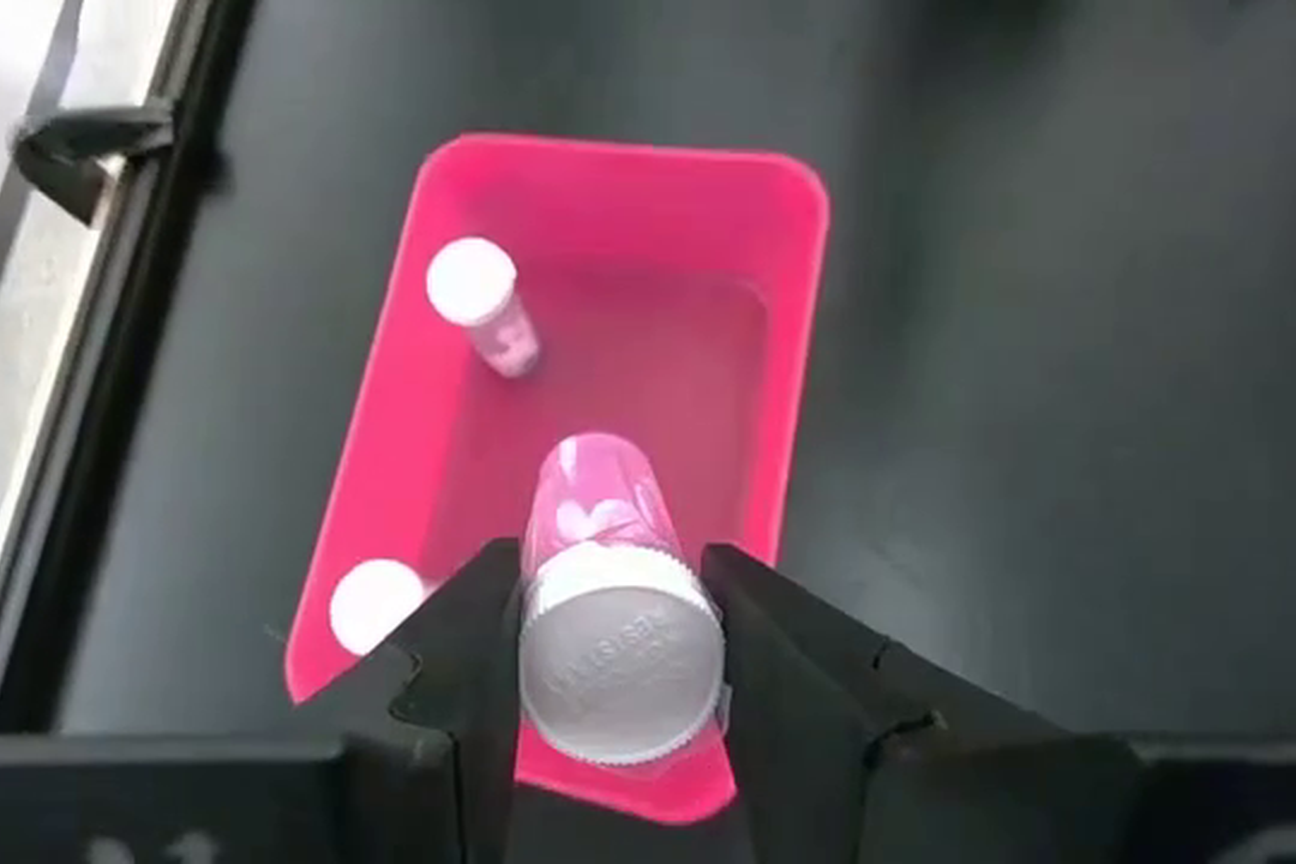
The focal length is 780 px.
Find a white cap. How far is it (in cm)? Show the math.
Pixel: (620, 632)
Edge pixels: (622, 546), (622, 764)
Span in the image = 764 - 546 = 218 px
Real span ≈ 2.7 cm
Depth = focal length · real span / span in the image = 780 · 2.7 / 218 = 9.7 cm
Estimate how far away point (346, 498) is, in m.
0.236
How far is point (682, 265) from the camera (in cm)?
29.1
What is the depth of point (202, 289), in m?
0.343
